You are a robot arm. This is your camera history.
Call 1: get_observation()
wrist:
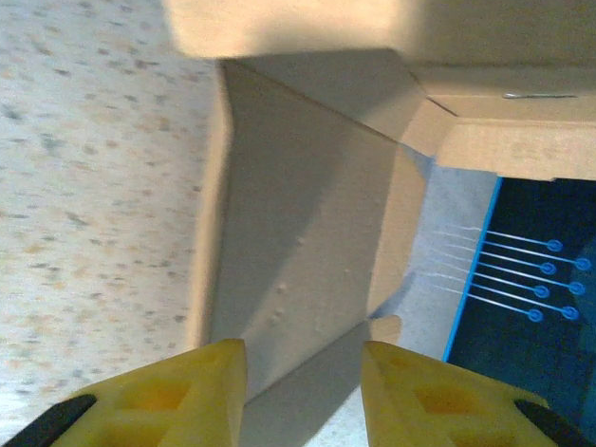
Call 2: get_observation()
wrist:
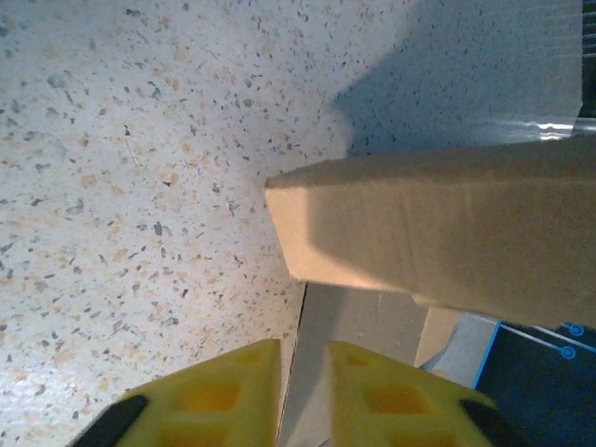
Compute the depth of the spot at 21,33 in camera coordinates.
9.0 centimeters
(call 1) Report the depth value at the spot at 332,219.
22.6 centimeters
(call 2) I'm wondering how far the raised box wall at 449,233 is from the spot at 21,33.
11.6 centimeters
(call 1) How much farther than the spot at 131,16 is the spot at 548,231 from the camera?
44.9 centimeters
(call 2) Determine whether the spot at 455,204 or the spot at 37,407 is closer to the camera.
The spot at 455,204
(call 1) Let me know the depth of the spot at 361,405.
32.5 centimeters
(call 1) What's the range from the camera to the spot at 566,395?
49.3 centimeters
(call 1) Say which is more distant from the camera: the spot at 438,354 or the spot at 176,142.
The spot at 438,354
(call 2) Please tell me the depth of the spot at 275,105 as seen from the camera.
15.2 centimeters
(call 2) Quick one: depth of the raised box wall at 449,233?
9.2 centimeters
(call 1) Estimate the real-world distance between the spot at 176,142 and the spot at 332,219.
11.4 centimeters
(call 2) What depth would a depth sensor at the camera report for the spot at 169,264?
13.5 centimeters
